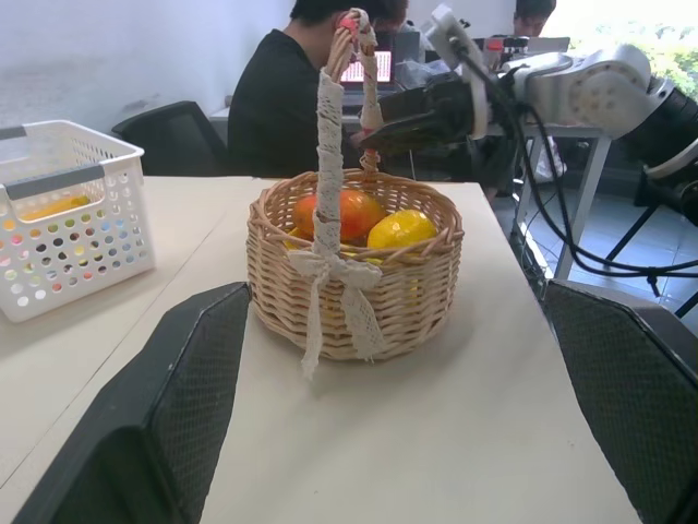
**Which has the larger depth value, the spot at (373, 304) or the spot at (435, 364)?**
the spot at (435, 364)

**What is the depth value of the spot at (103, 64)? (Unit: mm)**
approx. 888 mm

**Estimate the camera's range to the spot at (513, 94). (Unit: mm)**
approx. 369 mm

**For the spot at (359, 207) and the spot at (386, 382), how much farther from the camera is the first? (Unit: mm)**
approx. 74 mm

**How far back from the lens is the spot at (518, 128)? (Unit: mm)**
approx. 371 mm

